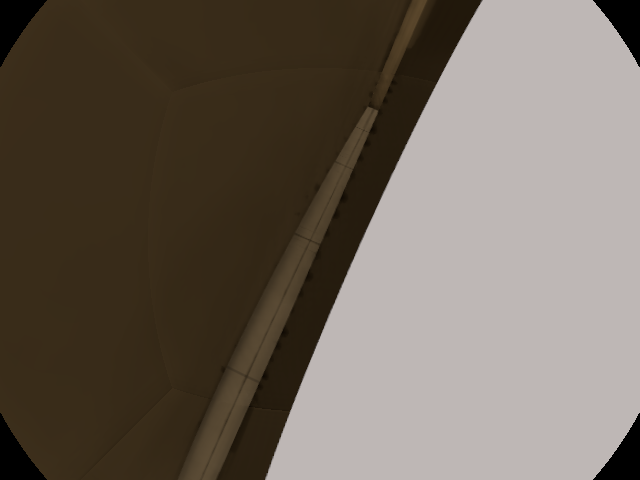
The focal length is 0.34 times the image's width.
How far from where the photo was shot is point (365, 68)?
0.455m

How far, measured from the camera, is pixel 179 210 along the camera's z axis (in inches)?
3.99

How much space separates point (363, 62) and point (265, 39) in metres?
0.445

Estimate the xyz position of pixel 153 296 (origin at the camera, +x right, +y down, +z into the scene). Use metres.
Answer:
(-0.098, 0.033, 0.100)

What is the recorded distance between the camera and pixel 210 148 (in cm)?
10.4

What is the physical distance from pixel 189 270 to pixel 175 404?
0.613 feet

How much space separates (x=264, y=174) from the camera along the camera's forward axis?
20.4cm

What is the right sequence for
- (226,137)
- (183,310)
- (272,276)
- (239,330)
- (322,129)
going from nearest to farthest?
(226,137)
(183,310)
(322,129)
(239,330)
(272,276)

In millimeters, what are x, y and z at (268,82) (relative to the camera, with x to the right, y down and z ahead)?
(-35, -108, 121)

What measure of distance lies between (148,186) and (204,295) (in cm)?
13.2

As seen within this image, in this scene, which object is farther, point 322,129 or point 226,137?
point 322,129

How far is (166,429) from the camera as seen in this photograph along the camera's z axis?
5.65 inches

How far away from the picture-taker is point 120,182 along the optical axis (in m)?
0.055

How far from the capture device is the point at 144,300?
9.2cm

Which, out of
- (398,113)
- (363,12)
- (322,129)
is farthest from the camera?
(322,129)

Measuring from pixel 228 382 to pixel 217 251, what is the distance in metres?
0.386

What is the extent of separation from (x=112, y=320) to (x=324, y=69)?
11.57 inches

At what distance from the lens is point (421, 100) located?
0.054ft

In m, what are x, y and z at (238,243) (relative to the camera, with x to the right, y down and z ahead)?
(-0.085, 0.004, 0.217)

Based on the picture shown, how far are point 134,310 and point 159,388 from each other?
109 millimetres

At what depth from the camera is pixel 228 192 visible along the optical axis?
0.491ft

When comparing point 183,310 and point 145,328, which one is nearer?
point 145,328
